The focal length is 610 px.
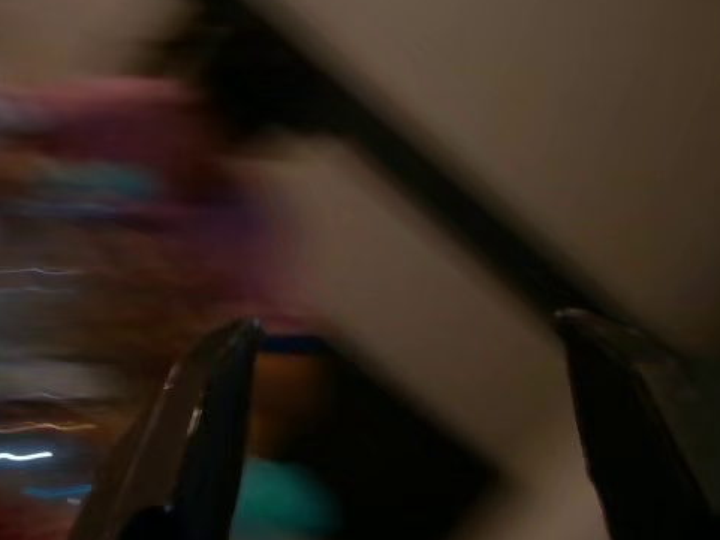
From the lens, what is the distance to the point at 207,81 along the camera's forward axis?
0.895m

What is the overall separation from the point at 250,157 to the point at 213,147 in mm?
57

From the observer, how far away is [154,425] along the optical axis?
76mm

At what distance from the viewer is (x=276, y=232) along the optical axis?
905 millimetres

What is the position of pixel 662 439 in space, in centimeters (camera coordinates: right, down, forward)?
(3.7, 2.1, 7.5)

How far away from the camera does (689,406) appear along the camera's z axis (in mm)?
76

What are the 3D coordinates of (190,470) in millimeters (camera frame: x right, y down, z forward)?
(-20, 24, 73)

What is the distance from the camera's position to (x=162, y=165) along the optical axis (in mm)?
861

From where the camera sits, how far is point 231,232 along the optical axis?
2.934ft

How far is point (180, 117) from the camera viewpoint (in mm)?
856

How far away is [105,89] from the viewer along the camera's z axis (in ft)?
2.748

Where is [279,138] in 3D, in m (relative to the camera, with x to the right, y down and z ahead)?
(-0.122, -0.199, 0.902)

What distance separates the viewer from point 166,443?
7.4 centimetres

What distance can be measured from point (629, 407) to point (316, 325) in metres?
0.824

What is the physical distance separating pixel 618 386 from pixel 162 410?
0.205 ft
